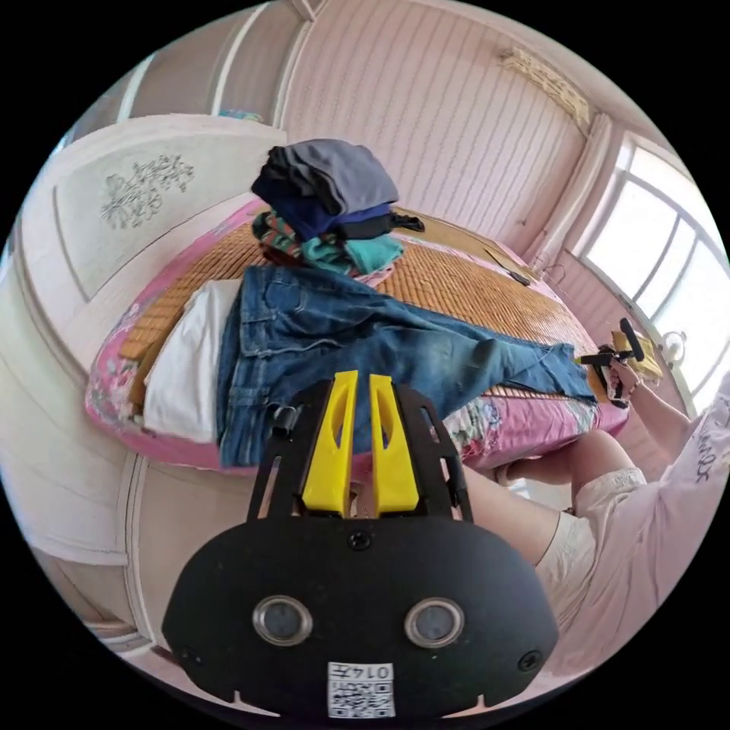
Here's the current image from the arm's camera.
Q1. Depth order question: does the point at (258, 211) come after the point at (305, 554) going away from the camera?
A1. Yep

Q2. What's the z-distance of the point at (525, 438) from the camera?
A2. ~42.4 cm

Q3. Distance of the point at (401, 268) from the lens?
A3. ~70.6 cm

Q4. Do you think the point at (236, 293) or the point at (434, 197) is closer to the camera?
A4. The point at (236, 293)

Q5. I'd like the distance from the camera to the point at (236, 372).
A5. ~28.9 cm

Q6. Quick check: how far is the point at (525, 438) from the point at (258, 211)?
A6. ~149.2 cm

